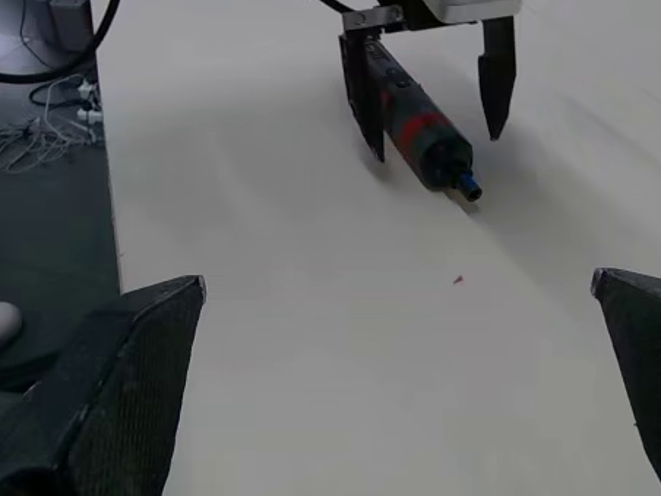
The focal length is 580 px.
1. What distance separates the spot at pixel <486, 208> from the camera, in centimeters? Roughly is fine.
33cm.
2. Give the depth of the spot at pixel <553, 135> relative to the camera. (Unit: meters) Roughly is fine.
0.38m.
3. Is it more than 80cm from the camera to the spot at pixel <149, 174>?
No.
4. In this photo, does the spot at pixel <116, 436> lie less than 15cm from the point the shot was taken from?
Yes.
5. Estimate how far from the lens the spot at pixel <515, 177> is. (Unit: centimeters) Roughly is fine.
35cm.
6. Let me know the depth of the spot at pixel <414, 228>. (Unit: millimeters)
320mm.
